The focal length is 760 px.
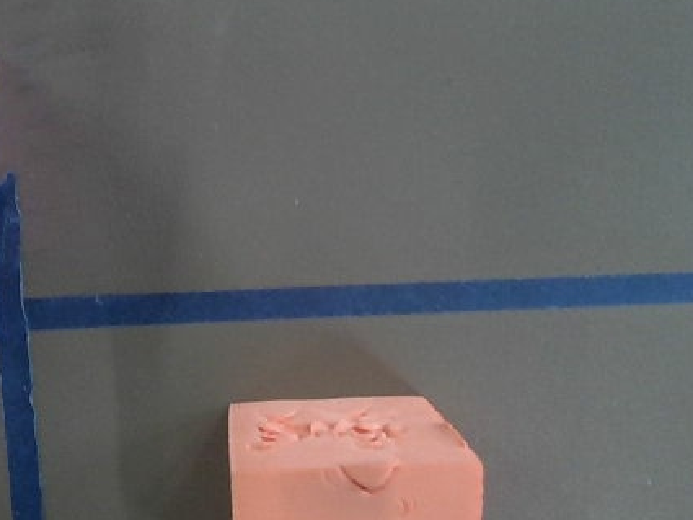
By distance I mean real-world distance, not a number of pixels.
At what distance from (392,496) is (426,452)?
1.5cm

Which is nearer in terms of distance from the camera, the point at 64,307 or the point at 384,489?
the point at 384,489

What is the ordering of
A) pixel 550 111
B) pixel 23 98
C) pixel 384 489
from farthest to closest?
1. pixel 550 111
2. pixel 23 98
3. pixel 384 489

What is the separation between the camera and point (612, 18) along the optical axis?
9.44 inches

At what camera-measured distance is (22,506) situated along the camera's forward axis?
224 mm

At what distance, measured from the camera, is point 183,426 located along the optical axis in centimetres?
23.0

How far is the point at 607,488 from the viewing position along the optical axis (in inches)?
10.02

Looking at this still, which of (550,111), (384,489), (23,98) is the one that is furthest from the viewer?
(550,111)

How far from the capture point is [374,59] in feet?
0.753

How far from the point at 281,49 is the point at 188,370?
3.94 inches

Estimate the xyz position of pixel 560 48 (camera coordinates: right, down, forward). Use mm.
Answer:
(64, -64, 238)

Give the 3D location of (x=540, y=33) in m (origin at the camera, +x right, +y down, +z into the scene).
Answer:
(0.058, -0.068, 0.237)

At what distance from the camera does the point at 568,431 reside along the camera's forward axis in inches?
9.86

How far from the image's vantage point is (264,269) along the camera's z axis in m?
0.230

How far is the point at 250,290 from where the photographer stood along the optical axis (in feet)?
0.753

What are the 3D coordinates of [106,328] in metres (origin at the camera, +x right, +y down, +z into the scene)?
(-0.072, 0.021, 0.224)

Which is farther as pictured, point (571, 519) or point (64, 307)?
point (571, 519)

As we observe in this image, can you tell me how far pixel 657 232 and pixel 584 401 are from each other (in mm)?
59

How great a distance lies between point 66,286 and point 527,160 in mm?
145

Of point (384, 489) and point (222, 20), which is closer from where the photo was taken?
point (384, 489)

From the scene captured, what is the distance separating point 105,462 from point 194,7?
139mm

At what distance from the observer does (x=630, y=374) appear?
0.827 ft

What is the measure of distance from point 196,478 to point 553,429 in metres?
0.117
